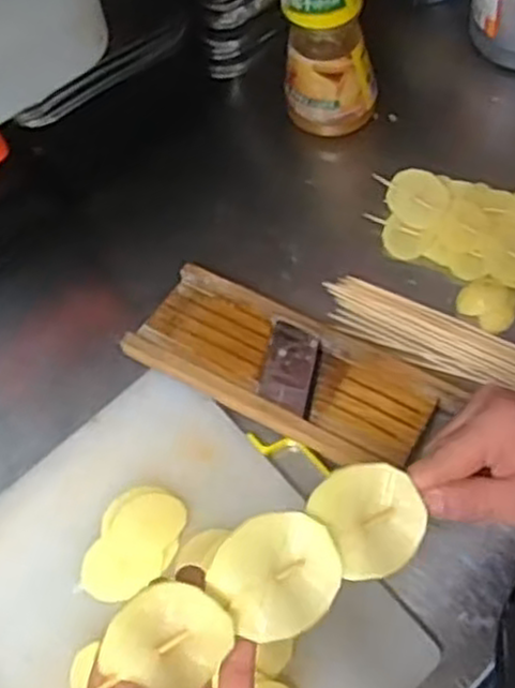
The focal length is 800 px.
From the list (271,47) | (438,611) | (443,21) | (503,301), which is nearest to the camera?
(438,611)

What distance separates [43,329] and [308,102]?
0.331 metres

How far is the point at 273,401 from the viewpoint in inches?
26.18

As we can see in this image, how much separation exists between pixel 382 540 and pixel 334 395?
0.270m

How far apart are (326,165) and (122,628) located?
579 mm

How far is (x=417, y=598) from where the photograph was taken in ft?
2.052

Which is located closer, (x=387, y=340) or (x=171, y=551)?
(x=171, y=551)

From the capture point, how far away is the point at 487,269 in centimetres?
72.1

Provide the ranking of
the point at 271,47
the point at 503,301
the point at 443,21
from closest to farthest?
the point at 503,301 < the point at 271,47 < the point at 443,21

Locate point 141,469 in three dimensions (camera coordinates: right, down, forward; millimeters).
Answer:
(-92, 101, 689)

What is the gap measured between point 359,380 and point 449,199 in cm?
20.3

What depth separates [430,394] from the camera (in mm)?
664

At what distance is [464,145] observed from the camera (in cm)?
85.5

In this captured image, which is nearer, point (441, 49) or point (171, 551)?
point (171, 551)

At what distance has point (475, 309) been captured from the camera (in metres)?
0.704

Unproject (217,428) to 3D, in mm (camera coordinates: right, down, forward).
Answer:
(-31, 69, 690)

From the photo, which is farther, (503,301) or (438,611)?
(503,301)

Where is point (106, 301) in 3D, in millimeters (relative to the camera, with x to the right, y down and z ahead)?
(-139, -42, 773)

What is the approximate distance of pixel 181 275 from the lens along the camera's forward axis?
745mm

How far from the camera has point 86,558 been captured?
2.159 feet

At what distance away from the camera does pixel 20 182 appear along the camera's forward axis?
2.399ft

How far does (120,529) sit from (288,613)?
289mm

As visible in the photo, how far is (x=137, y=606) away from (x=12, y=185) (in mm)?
463
